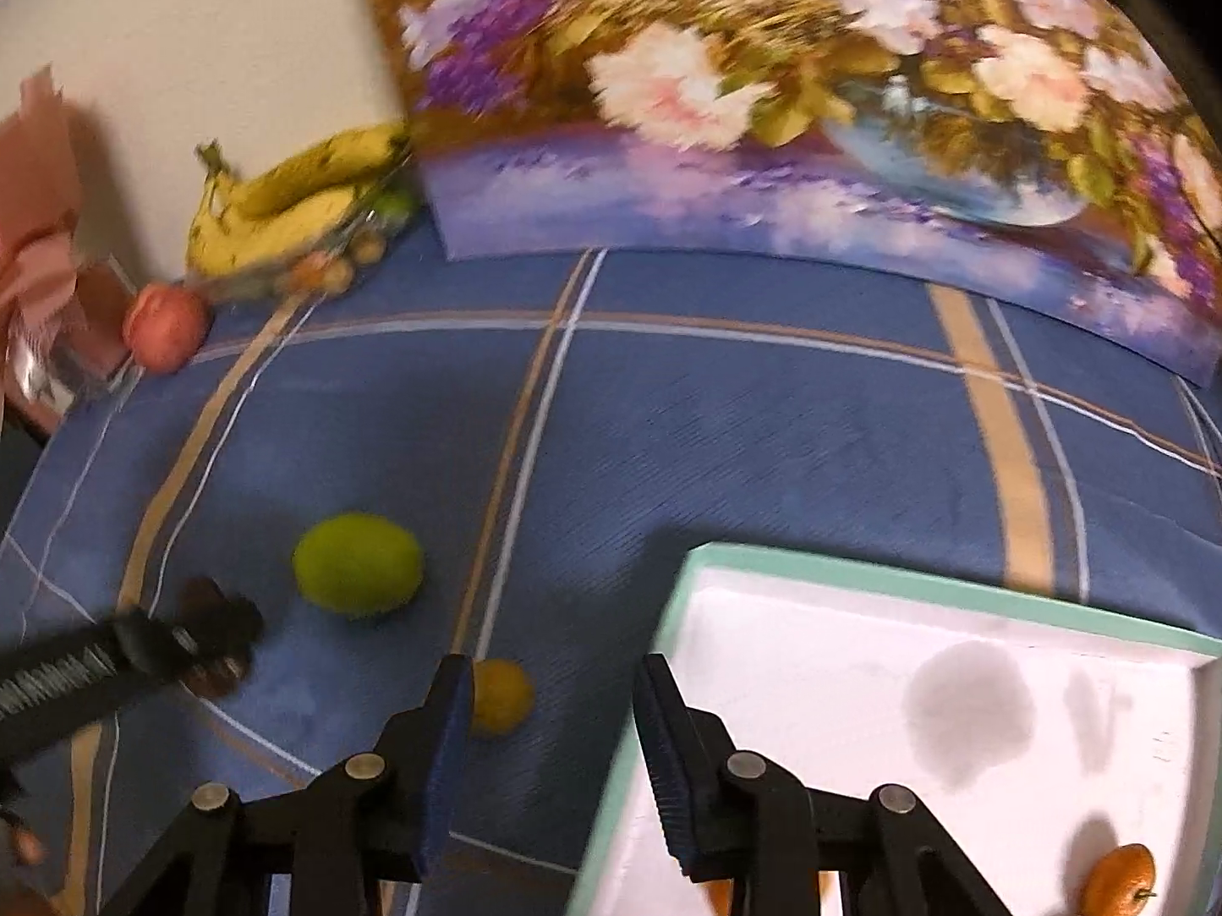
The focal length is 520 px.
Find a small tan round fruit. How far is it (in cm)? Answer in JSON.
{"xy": [506, 696], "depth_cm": 15.1}
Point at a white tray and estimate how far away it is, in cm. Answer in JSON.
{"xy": [971, 700], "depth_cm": 12.4}
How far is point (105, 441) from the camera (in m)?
0.336
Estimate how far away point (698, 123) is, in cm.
18.9
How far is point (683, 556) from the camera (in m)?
0.173
